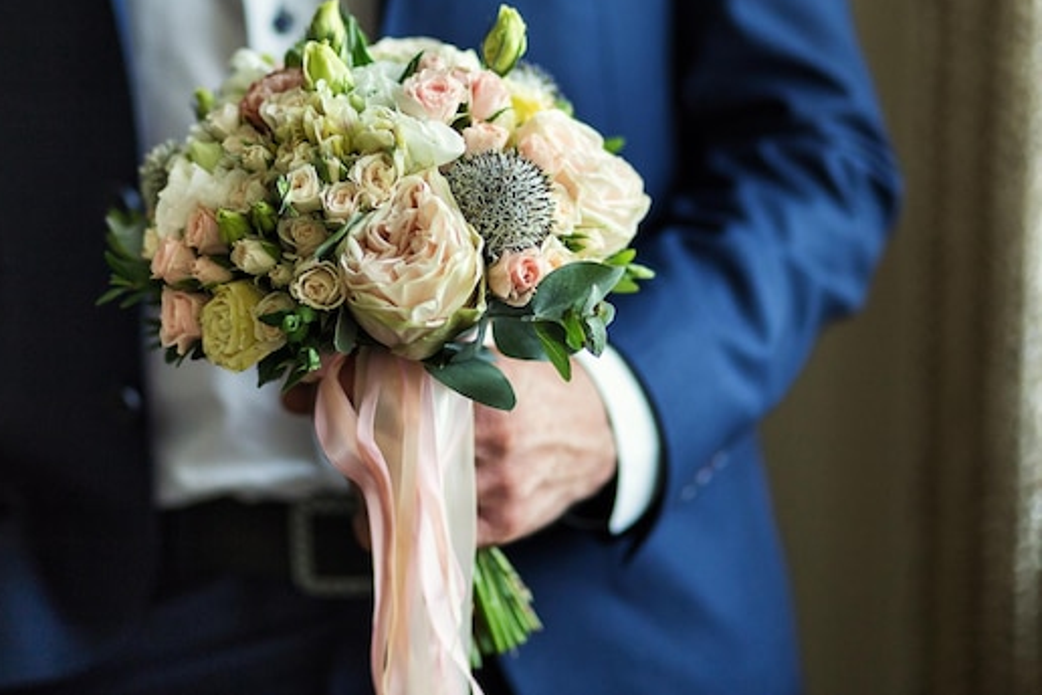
<question>Estimate the distance between the camera and the cream rose near (414, 269).</question>
<answer>651 mm.</answer>
<question>The cream rose near (414, 269): how wide?</question>
<answer>64 mm.</answer>
<question>Width across the thistle flower near (503, 201), please.</question>
<answer>41 mm.</answer>
